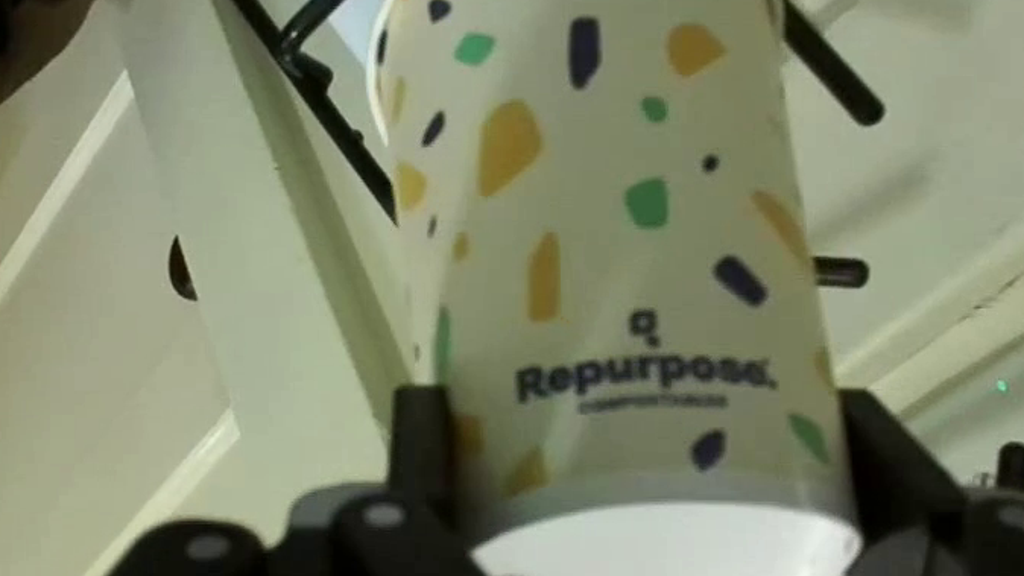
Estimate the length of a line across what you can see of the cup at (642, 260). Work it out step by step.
Actual span ≈ 5.8 cm
Opposite edges: (418, 293), (806, 237)
Apparent span = √((806 − 418)² + (293 − 237)²) = 392 px
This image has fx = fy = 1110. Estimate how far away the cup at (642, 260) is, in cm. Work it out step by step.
Depth = focal length × actual span ÷ apparent span = 1110 × 5.8 ÷ 392 = 16.4 cm
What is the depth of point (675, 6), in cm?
17.0
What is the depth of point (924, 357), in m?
0.34
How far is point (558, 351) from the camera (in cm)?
14.7
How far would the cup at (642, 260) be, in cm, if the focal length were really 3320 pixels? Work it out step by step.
Depth = focal length × actual span ÷ apparent span = 3320 × 5.8 ÷ 392 = 49.1 cm
